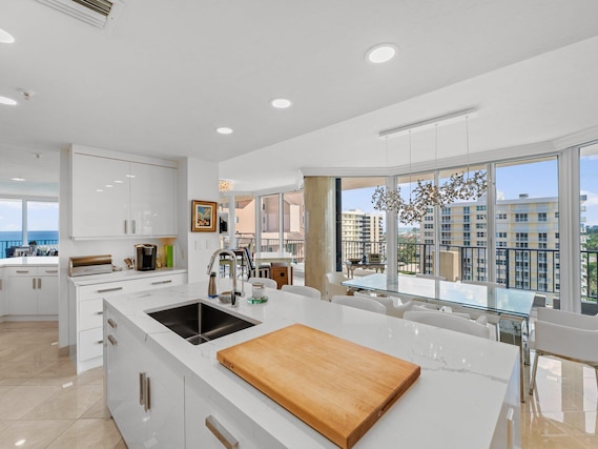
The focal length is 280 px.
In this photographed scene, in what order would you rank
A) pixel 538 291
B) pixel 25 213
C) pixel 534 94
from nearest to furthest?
pixel 534 94
pixel 538 291
pixel 25 213

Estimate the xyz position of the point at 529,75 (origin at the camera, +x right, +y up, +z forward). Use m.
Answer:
(1.66, 1.08, 2.07)

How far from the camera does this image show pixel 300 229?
7849 mm

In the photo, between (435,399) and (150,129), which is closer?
(435,399)

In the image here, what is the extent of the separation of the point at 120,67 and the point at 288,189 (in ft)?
18.9

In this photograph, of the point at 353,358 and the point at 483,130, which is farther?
the point at 483,130

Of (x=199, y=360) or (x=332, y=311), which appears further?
(x=332, y=311)

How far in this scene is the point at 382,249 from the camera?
18.6 feet

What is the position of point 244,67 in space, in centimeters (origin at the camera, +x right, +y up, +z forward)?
(-30, 85, 154)

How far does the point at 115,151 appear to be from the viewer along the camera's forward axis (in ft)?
10.2

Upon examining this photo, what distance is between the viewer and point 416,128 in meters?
3.04

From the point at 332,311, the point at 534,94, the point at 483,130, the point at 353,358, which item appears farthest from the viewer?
the point at 483,130

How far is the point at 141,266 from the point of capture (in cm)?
321

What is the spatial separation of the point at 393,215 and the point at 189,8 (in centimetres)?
485

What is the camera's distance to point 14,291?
12.9 ft

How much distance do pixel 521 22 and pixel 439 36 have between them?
0.32m

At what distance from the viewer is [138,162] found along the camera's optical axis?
331 cm

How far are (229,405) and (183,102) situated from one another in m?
1.89

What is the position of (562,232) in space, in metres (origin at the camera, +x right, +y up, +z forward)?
(3.40, -0.11, 3.71)

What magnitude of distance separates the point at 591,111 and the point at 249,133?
10.7 feet

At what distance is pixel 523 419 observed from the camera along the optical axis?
2.06m

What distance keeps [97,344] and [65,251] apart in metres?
1.08

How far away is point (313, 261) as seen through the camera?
211 inches
